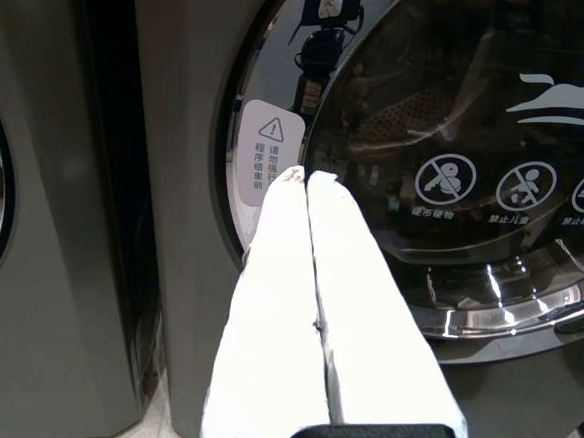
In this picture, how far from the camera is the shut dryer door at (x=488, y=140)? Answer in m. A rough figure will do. That's 0.42 m.
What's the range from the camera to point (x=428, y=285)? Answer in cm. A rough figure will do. It's 54 cm away.
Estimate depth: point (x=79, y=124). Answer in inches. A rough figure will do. Point (x=79, y=124) sits about 16 in away.
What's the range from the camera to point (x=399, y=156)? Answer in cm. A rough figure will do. 42 cm, roughly.
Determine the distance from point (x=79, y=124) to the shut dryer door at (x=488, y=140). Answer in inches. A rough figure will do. I get 14 in.
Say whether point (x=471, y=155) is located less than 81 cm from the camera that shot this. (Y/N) Y
